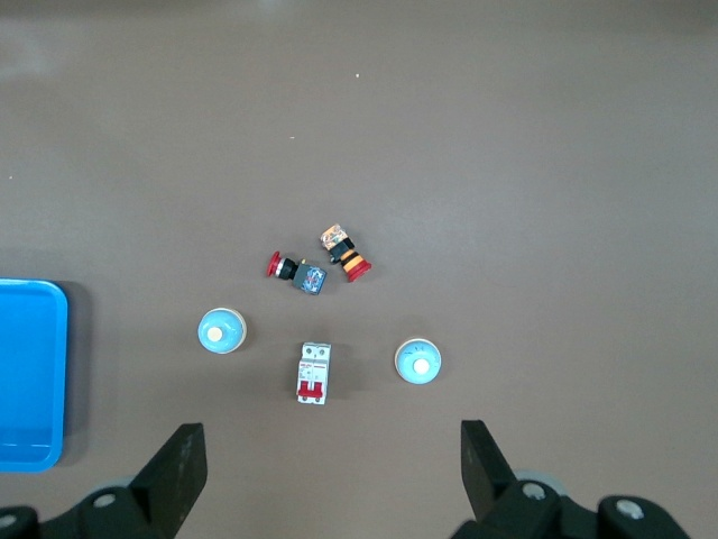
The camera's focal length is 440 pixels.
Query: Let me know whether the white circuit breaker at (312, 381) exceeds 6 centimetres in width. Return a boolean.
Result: false
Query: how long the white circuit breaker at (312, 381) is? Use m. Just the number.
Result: 0.078
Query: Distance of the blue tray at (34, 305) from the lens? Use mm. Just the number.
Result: 610
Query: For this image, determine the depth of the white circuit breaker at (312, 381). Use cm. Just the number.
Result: 55.3
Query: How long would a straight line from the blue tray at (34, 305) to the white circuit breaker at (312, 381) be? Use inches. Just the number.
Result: 16.4
